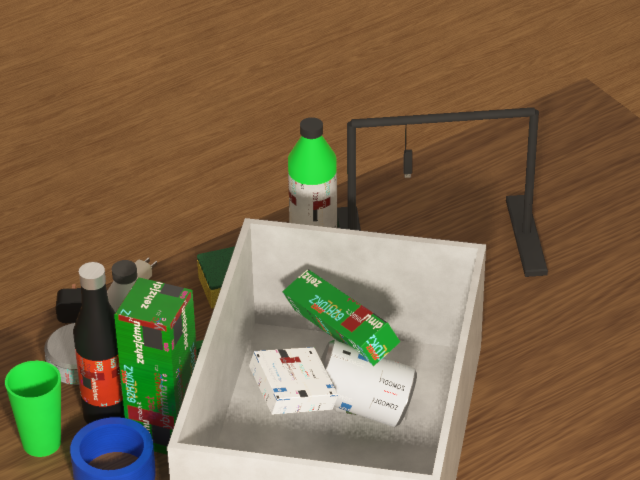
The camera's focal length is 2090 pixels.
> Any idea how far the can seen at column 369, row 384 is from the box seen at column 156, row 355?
0.25 metres
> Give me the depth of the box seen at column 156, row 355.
2.41 metres
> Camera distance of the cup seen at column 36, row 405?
2.45 metres
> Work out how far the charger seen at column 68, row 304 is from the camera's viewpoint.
2.67 metres
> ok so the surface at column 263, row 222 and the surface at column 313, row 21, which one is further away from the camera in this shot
the surface at column 313, row 21
